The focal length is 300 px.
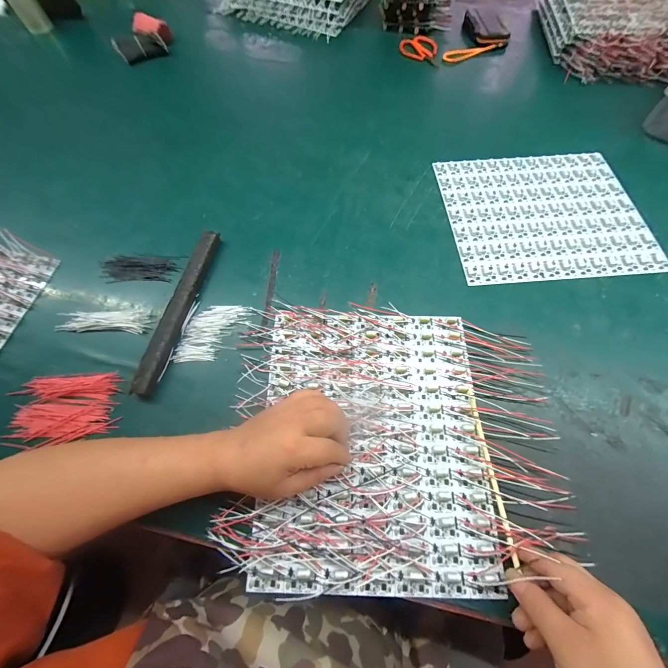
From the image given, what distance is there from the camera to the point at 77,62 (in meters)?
0.767

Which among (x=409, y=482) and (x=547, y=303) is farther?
(x=547, y=303)

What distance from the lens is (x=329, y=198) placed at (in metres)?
0.477

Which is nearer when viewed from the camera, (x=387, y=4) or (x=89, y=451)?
(x=89, y=451)

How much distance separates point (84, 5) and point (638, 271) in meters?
1.352

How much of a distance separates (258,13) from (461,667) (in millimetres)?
1264

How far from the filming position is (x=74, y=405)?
345 millimetres

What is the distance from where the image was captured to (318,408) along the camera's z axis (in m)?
0.296

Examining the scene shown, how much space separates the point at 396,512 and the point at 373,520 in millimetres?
25

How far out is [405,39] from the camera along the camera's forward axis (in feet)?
2.156

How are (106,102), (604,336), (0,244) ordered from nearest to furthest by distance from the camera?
(604,336) < (0,244) < (106,102)

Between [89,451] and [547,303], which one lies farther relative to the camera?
[547,303]

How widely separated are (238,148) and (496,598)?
2.405 ft

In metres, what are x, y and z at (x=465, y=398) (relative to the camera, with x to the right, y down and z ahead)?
(0.154, 0.076, 0.350)

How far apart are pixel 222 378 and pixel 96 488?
0.490ft

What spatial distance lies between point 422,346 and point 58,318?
478 millimetres

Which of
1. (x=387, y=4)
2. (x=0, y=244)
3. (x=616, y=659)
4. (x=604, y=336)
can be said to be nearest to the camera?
(x=616, y=659)

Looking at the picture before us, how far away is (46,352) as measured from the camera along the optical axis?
374mm

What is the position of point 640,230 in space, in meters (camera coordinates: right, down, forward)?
(0.459, -0.155, 0.446)

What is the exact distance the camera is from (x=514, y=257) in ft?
1.411

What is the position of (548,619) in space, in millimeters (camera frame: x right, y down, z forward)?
(165, 220, 229)

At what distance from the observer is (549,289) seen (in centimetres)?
40.4

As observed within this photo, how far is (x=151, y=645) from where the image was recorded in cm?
21.7
